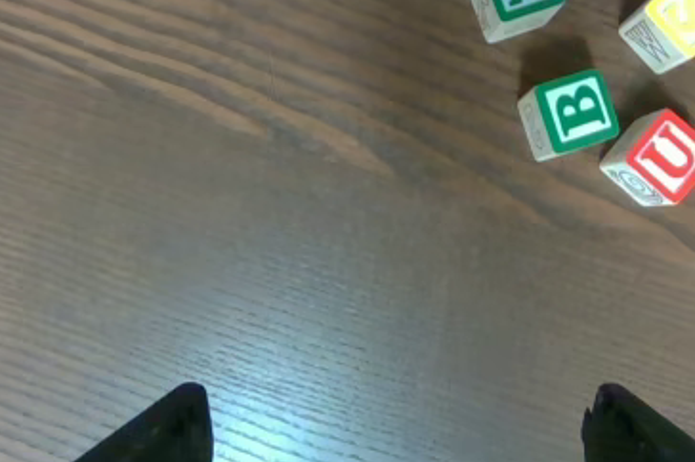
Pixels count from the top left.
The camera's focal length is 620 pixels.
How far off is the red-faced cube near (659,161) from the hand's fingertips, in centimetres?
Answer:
Close to 20.4 cm.
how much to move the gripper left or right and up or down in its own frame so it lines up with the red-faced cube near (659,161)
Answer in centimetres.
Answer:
The gripper should go 11.1 cm to the right and 2.6 cm down.
